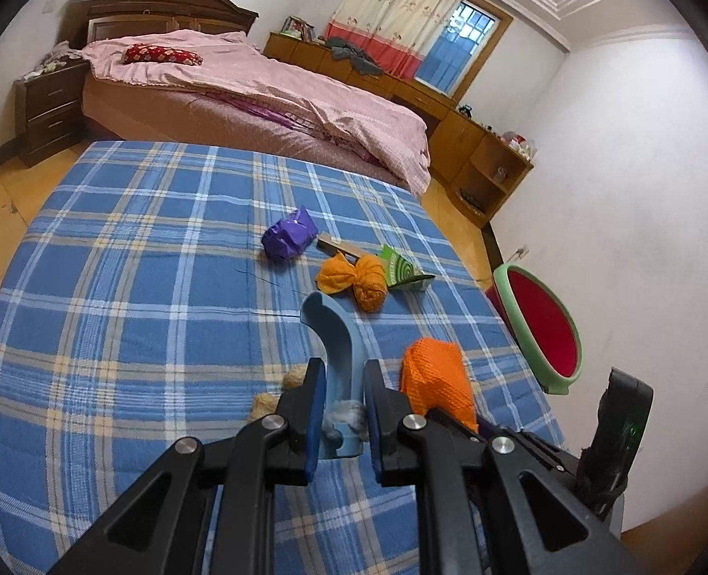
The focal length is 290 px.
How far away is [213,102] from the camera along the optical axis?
794 mm

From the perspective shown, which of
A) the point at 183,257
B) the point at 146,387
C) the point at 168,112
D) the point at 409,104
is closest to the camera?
the point at 146,387

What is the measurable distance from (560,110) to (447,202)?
153.0 centimetres

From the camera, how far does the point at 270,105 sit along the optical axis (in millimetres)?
821

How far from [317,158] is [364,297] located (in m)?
0.731

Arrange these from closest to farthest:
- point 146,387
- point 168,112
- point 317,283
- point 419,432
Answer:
point 419,432 < point 146,387 < point 317,283 < point 168,112

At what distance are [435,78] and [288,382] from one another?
378.3cm

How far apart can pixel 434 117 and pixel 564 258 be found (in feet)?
7.256

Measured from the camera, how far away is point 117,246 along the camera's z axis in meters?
0.181

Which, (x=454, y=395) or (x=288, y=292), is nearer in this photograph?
(x=454, y=395)

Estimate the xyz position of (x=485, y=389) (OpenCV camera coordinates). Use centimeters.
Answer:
(13.3, 10.2, 25.9)

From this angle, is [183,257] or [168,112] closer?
[183,257]

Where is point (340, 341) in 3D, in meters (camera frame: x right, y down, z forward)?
(-0.006, 0.024, 0.127)

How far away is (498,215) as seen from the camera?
2291 millimetres

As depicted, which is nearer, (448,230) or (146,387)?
(146,387)

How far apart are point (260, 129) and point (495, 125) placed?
312.7 centimetres

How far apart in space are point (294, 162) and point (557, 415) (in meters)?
1.192

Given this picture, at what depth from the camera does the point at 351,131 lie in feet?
2.656

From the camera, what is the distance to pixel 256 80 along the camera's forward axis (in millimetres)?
851

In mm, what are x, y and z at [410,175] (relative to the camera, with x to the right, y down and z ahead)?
(179, -350, 847)

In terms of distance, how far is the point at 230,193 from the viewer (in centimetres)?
29.3

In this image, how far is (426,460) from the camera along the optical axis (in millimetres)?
63

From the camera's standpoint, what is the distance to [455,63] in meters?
2.525
